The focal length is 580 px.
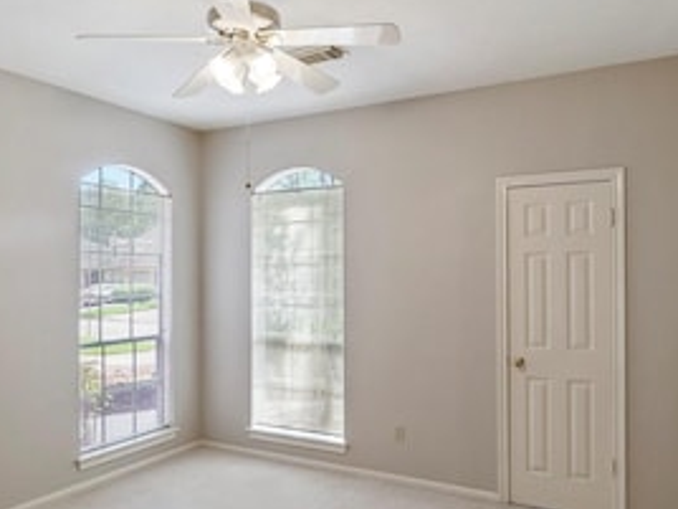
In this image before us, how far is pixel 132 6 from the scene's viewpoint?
2.67m

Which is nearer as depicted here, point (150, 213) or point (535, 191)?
point (535, 191)

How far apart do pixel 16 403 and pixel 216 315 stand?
1672 millimetres

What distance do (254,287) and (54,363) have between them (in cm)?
157

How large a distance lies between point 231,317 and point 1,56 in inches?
93.9

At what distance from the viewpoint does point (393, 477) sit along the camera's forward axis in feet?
13.1

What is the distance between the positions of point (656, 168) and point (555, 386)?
1369mm

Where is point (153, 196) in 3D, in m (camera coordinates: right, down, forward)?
(-1.44, -0.43, 4.55)

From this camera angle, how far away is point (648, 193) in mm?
3302

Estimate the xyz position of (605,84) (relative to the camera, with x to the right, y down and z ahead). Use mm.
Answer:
(1539, -962, 3441)

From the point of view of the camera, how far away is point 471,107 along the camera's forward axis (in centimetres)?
383

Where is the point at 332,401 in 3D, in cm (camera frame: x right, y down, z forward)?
(-5, 112, 433)

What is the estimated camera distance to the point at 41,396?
3618 mm

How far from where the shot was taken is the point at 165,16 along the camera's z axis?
2778 millimetres

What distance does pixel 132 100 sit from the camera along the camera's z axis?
160 inches

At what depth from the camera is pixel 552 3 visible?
2.68 m

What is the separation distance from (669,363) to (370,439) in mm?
1954

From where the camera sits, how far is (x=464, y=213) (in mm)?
3828

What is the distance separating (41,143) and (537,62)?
3.02 m

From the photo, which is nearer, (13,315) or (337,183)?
(13,315)

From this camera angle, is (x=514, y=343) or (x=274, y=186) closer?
(x=514, y=343)
